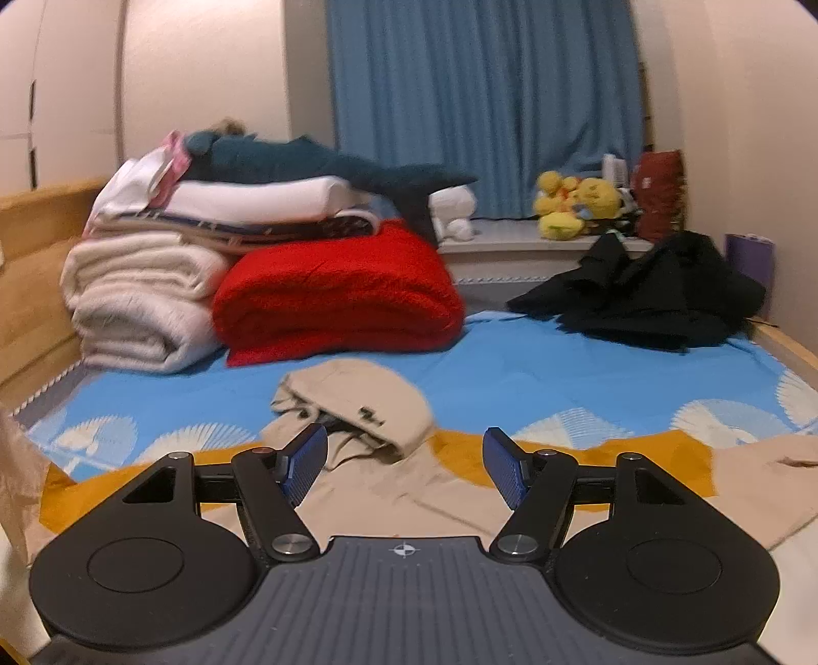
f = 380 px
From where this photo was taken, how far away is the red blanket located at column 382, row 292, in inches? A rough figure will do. 31
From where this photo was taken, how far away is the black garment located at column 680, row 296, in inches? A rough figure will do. 30
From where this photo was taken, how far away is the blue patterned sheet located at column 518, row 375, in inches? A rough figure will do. 29
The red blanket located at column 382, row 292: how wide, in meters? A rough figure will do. 0.26
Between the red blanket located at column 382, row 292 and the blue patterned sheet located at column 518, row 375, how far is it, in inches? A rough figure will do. 13
